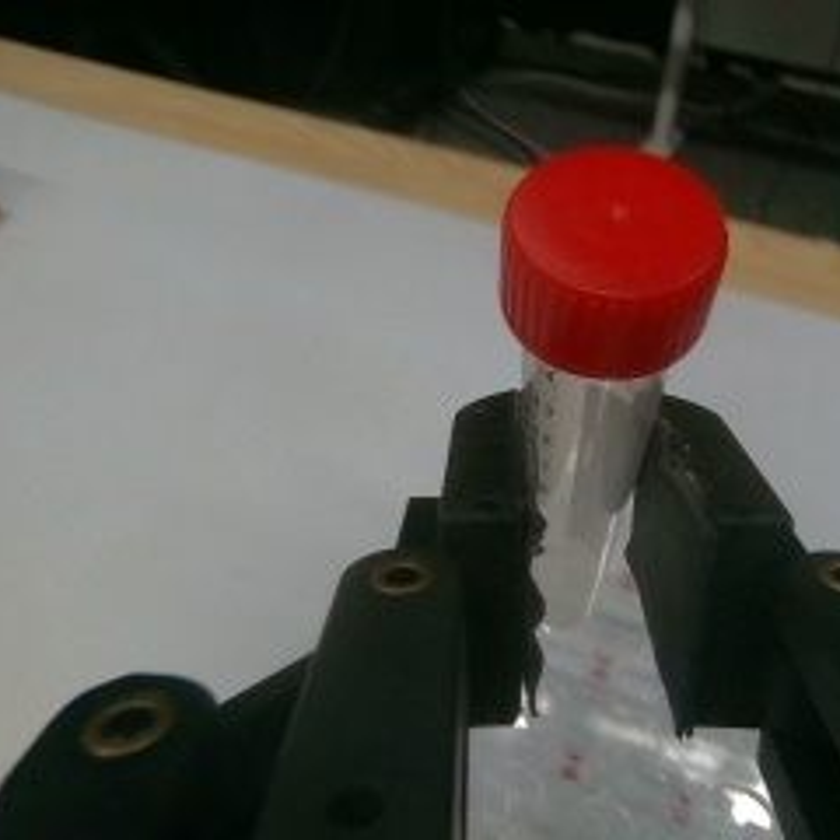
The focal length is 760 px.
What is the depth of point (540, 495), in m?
0.087
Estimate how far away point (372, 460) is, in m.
0.306
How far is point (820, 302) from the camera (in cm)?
41.6
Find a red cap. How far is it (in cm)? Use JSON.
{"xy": [614, 225], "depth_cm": 5.7}
